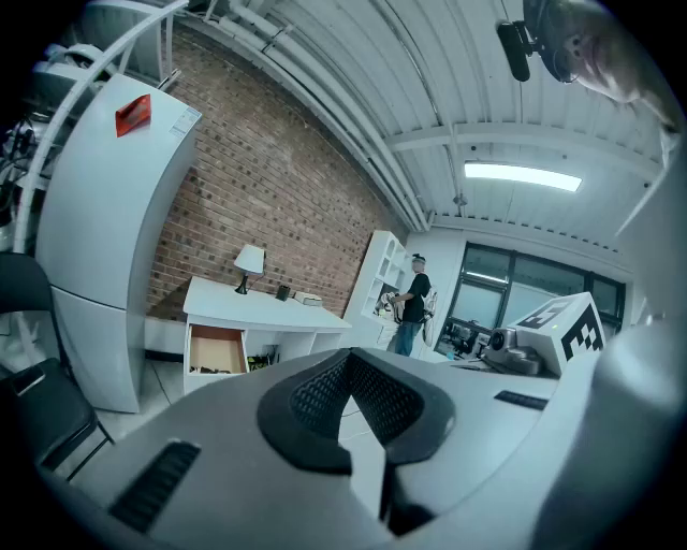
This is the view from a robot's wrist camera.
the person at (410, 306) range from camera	2.18 meters
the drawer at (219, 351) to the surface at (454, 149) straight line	2.54 meters
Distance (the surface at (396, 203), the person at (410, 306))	1.62 meters
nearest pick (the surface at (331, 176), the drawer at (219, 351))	the drawer at (219, 351)
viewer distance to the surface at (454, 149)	1.24 meters
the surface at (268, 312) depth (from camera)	1.01 meters
